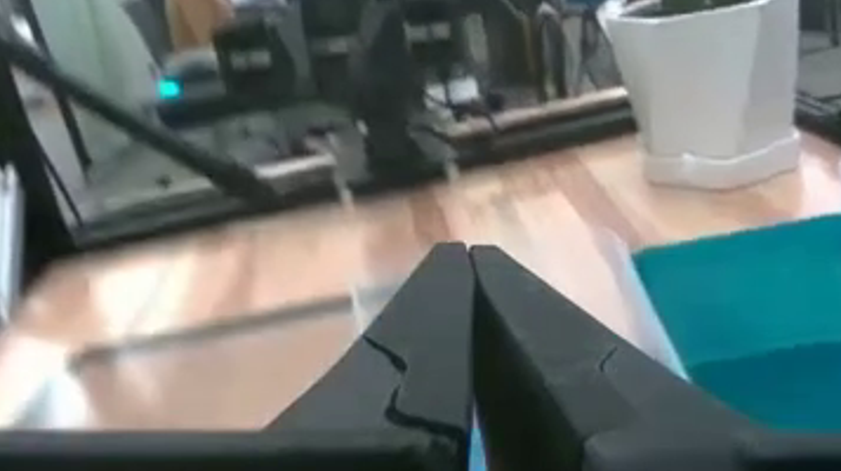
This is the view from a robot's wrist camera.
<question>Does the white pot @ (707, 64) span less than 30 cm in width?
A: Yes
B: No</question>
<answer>A: Yes</answer>
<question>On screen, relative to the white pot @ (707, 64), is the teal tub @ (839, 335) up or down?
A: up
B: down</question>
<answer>B: down</answer>
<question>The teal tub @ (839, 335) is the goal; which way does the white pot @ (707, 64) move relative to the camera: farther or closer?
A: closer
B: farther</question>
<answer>A: closer</answer>
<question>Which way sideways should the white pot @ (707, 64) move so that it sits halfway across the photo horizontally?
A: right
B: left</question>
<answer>B: left</answer>
